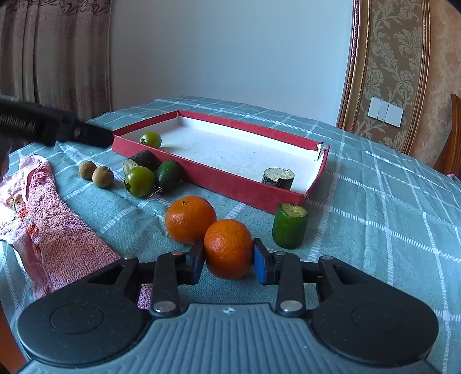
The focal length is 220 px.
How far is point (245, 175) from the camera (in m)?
0.299
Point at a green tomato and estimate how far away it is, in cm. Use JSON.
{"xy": [140, 179], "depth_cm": 22.5}
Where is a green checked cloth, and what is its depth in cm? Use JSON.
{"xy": [385, 213], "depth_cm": 24.8}
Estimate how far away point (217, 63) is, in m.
0.877
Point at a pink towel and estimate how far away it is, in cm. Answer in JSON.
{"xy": [58, 249], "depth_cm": 13.9}
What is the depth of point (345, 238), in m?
0.205
